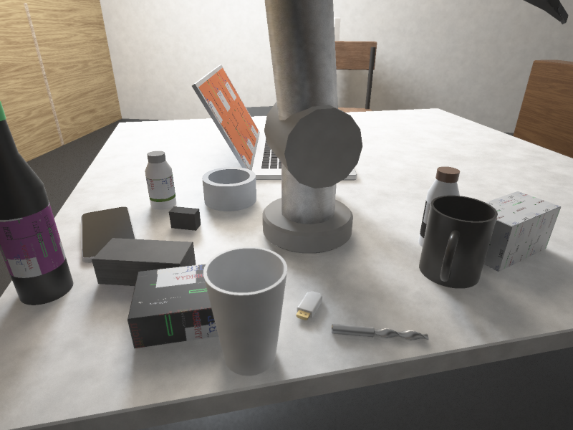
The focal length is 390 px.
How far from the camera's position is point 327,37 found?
1.537ft

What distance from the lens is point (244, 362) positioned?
363mm

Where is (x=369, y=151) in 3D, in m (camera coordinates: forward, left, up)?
(1.002, -0.214, 0.164)

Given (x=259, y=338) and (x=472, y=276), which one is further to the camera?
(x=472, y=276)

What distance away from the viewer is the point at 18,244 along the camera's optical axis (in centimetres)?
42.6

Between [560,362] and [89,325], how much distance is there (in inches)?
54.87

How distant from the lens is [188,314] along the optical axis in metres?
0.398

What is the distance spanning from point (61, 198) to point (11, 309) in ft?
6.999

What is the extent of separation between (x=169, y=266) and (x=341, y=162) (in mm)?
260

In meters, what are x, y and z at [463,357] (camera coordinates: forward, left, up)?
(0.410, -0.188, -0.151)

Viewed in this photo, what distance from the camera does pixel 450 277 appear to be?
0.491m

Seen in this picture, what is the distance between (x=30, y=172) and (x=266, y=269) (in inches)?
11.06

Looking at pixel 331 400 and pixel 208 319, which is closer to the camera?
pixel 208 319

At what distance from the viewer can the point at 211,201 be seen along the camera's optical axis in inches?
27.16

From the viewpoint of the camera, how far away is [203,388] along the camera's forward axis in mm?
361

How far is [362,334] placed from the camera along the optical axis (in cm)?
41.5

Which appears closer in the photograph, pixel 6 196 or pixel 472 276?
pixel 6 196

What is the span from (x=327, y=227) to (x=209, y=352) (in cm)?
25.0

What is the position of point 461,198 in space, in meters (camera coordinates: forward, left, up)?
(0.518, -0.234, 0.023)

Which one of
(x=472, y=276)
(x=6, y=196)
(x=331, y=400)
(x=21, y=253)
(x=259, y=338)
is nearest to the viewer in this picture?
(x=259, y=338)

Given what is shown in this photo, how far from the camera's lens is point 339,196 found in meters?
0.751

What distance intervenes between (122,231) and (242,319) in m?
0.358

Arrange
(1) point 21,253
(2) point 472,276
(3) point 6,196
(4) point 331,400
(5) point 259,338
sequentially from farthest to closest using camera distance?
(4) point 331,400 > (2) point 472,276 > (1) point 21,253 > (3) point 6,196 > (5) point 259,338
